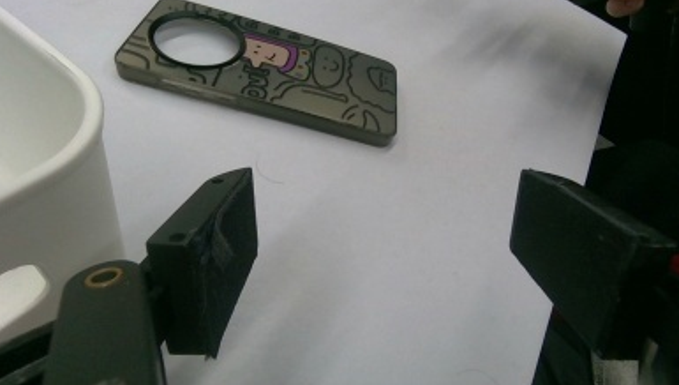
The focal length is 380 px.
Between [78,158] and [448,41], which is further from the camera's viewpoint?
[448,41]

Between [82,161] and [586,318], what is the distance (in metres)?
0.108

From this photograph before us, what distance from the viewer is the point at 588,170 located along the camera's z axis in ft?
1.003

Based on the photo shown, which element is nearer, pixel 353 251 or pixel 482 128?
pixel 353 251

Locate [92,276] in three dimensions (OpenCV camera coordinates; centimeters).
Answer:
(-4.2, 1.4, 6.6)

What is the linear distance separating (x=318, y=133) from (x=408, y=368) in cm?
13.6

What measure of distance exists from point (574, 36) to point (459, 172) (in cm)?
29.9

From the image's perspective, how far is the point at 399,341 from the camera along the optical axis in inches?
6.68

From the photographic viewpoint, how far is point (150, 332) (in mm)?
54

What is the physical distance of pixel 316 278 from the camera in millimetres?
176

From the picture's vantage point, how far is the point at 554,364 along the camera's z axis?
7.24 inches

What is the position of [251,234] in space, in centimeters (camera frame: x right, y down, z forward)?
(-2.4, 1.1, 10.3)

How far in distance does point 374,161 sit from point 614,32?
42.0 cm

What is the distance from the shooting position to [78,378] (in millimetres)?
46

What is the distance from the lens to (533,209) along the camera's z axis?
95 mm

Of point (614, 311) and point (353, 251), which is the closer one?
point (614, 311)

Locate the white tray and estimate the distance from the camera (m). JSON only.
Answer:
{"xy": [32, 154], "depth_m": 0.133}

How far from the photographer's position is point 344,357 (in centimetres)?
15.9
